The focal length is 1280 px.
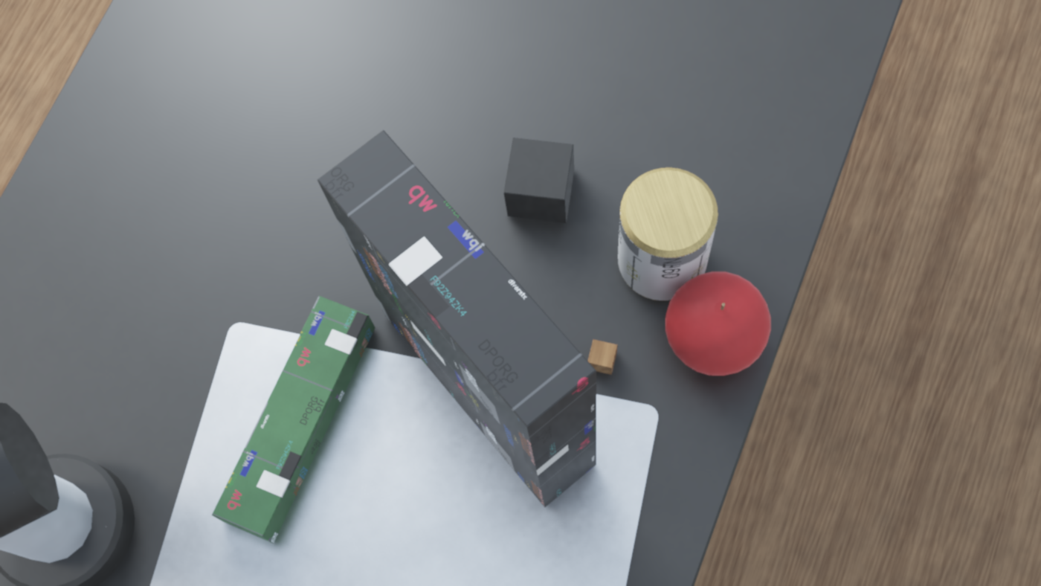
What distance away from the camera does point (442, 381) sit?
3.380 feet

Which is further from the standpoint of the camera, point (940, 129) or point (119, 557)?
point (940, 129)

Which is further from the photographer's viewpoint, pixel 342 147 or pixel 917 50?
pixel 917 50

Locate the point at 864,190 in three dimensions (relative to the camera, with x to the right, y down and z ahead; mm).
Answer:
(513, -152, 1912)

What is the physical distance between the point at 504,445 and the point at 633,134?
322 millimetres

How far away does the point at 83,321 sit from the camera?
1.088 meters

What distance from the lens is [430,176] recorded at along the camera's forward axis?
3.655ft

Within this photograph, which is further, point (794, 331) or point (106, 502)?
point (794, 331)

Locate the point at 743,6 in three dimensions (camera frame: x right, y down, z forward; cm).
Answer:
(20.0, -25.8, 115.2)

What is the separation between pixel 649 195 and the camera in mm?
978

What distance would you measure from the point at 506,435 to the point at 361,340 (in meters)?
0.210

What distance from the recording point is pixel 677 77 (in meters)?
1.132

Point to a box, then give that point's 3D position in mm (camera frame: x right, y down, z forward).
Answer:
(468, 317), at (-32, 15, 772)

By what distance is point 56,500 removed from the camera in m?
0.878

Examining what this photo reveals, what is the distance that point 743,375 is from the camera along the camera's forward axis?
1.041 metres

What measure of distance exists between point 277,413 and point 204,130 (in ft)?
0.935

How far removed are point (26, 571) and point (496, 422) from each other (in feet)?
1.304

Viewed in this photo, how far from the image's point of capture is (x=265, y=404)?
1.019 metres
